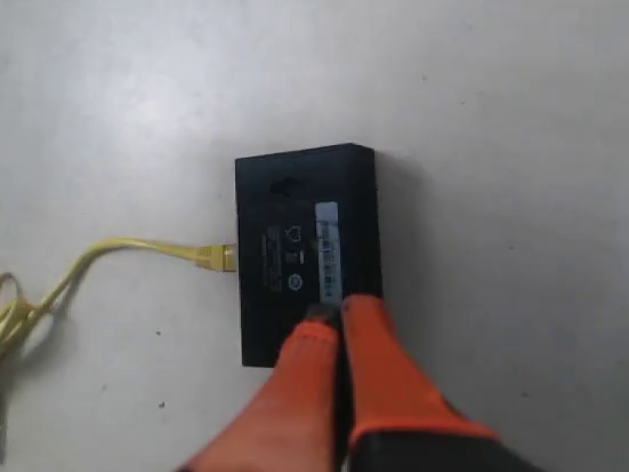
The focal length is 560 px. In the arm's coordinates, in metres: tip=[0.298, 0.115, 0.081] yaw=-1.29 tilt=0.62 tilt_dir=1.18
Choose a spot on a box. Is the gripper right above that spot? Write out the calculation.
Box: at (303, 250)
Going straight down, the gripper lands at: (472, 289)
Gap right in the image ≈ -0.057 m
Gap up in the image ≈ 0.013 m
Image right, in the arm's axes = (cos(yaw), sin(yaw)) = (cos(-1.29), sin(-1.29)) = (0.277, -0.961)
Image up, in the arm's axes = (-sin(yaw), cos(yaw)) = (0.961, 0.277)
Move = gap right × image right + gap up × image up = -0.057 × (0.277, -0.961) + 0.013 × (0.961, 0.277) = (-0.003, 0.058) m
Goal = tip + move = (0.298, 0.115) + (-0.003, 0.058) = (0.295, 0.173) m
Length of the move = √((-0.003)² + 0.058²) = 0.058 m
Lined up (within 0.02 m)? 0.058 ≥ 0.02, so no
